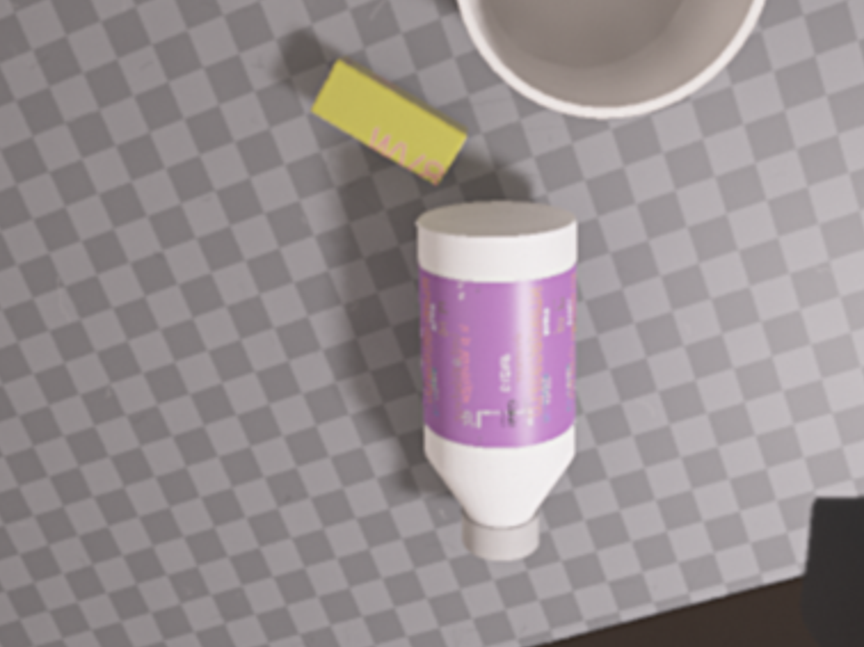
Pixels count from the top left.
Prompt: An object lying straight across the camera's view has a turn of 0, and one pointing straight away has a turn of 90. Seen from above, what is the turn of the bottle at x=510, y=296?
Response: 88 degrees.

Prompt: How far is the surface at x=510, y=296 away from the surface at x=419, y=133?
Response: 6.9 centimetres.

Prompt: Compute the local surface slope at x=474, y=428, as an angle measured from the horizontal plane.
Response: 18 degrees.

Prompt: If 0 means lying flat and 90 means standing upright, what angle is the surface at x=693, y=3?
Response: 85 degrees.

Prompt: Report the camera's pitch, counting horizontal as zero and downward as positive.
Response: 70 degrees.

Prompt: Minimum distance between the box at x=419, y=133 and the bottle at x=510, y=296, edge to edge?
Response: 1.1 centimetres.

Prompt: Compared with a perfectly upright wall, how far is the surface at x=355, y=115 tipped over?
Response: 90 degrees.

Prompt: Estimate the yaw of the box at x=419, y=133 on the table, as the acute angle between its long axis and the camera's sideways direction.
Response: 30 degrees.

